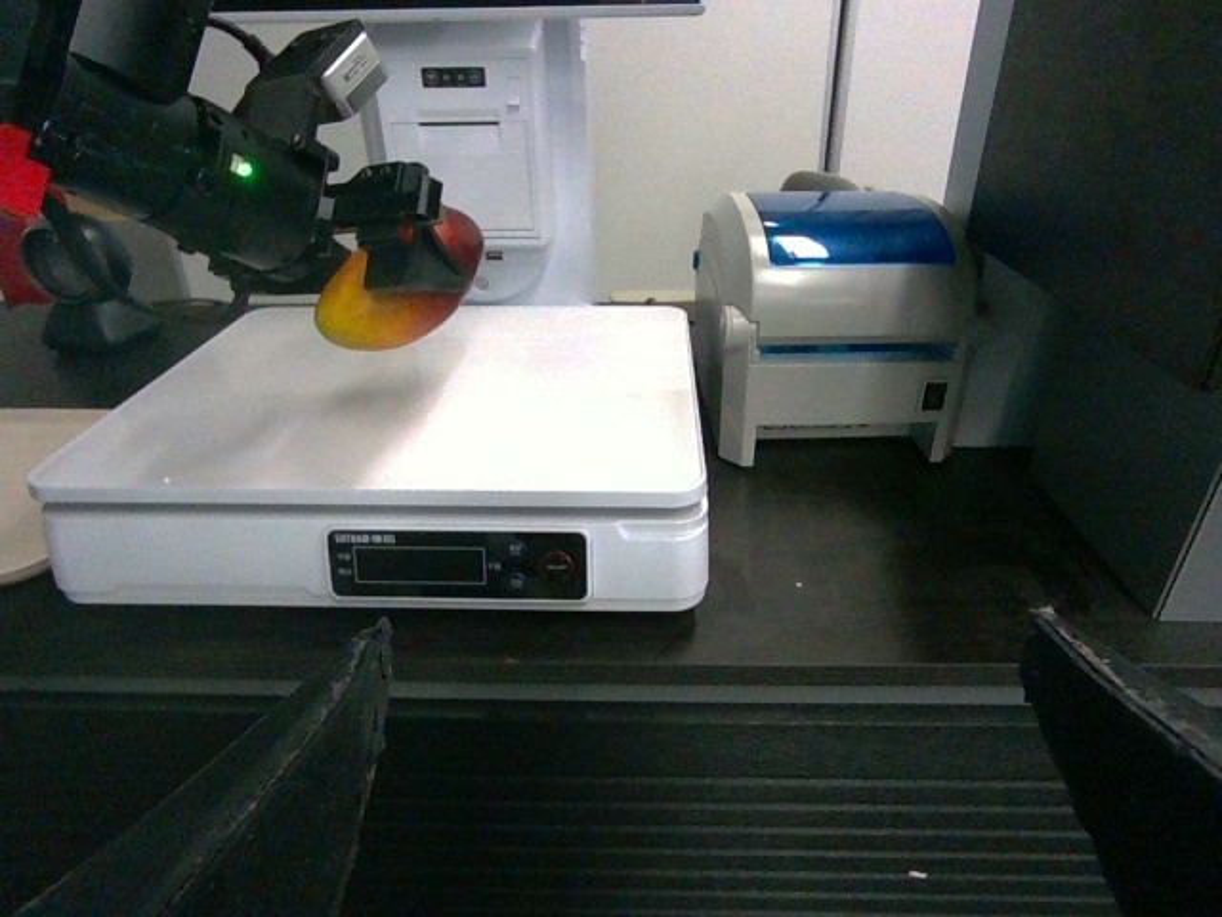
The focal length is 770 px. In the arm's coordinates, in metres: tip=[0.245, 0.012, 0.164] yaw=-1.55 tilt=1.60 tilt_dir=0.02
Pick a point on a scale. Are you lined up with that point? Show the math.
Scale: pixel (422, 411)
Spot straight below the gripper: below the picture
Error right in the picture ≈ -0.132 m
Error up in the picture ≈ 0.341 m
Picture right, in the arm's axes = (cos(yaw), sin(yaw)) = (cos(-1.55), sin(-1.55)) = (0.021, -1.000)
Picture up, in the arm's axes = (-sin(yaw), cos(yaw)) = (1.000, 0.021)
Move = error right · picture right + error up · picture up = -0.132 · (0.021, -1.000) + 0.341 · (1.000, 0.021) = (0.338, 0.139) m
Goal = tip + move = (0.245, 0.012) + (0.338, 0.139) = (0.583, 0.151) m
Length of the move = √(0.338² + 0.139²) = 0.365 m
Lined up (within 0.02 m)? 0.365 ≥ 0.02, so no
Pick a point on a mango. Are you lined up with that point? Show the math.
Mango: pixel (386, 304)
Spot straight below the gripper: below the picture
Error right in the picture ≈ -0.131 m
Error up in the picture ≈ 0.301 m
Picture right, in the arm's axes = (cos(yaw), sin(yaw)) = (cos(-1.55), sin(-1.55)) = (0.021, -1.000)
Picture up, in the arm's axes = (-sin(yaw), cos(yaw)) = (1.000, 0.021)
Move = error right · picture right + error up · picture up = -0.131 · (0.021, -1.000) + 0.301 · (1.000, 0.021) = (0.298, 0.137) m
Goal = tip + move = (0.245, 0.012) + (0.298, 0.137) = (0.543, 0.149) m
Length of the move = √(0.298² + 0.137²) = 0.328 m
Lined up (within 0.02 m)? 0.328 ≥ 0.02, so no
